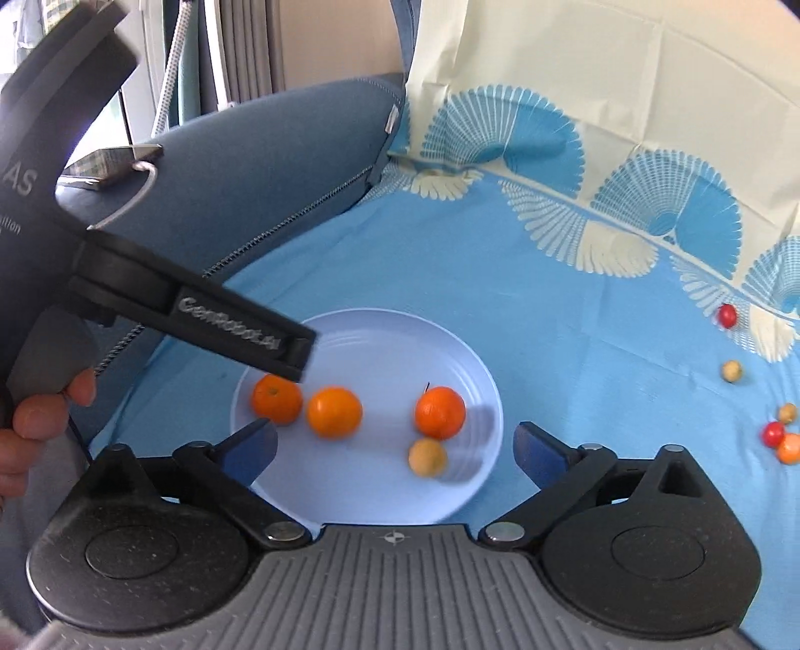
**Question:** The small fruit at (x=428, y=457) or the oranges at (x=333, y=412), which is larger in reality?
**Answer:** the oranges

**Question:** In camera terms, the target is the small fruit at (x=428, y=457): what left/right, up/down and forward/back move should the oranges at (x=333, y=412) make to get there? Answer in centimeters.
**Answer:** right by 6.3 cm; down by 2.7 cm; back by 1.3 cm

